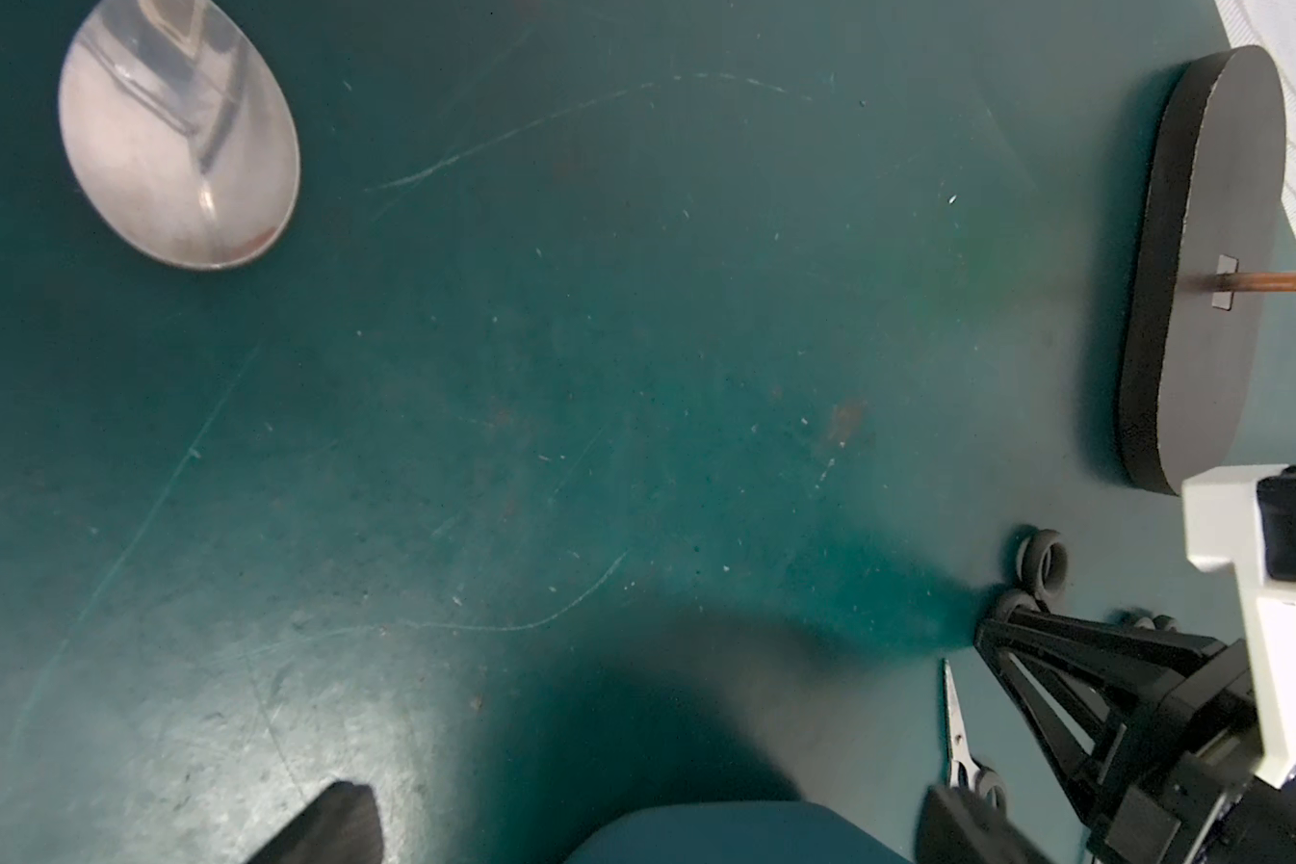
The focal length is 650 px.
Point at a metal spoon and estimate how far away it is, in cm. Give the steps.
Location: (175, 121)
Opposite edges: (67, 151), (252, 45)
Apparent size = sqrt((252 - 67)^2 + (151 - 45)^2) = 213 px
Real size ≈ 3.6 cm
Distance from the camera = focal length * real size / apparent size = 650 * 3.6 / 213 = 11.0 cm
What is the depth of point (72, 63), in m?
0.111
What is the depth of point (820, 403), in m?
0.228
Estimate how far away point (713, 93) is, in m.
0.189
